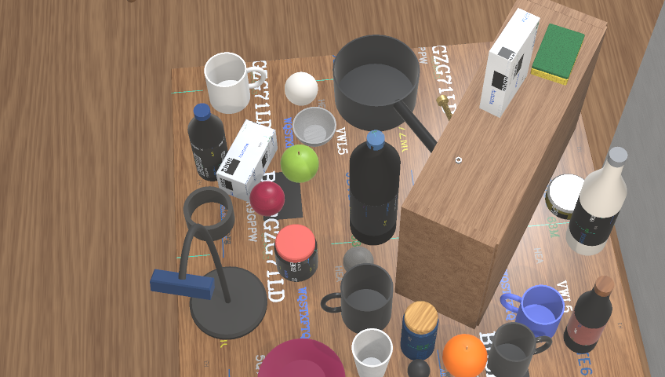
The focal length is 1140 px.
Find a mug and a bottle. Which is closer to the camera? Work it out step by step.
Mug: pixel (227, 75), depth ≈ 231.0 cm
Bottle: pixel (207, 141), depth ≈ 208.9 cm
Comparison: 208.9 < 231.0
Answer: bottle
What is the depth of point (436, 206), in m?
1.804
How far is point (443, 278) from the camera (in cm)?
194.3
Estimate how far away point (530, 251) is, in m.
2.127
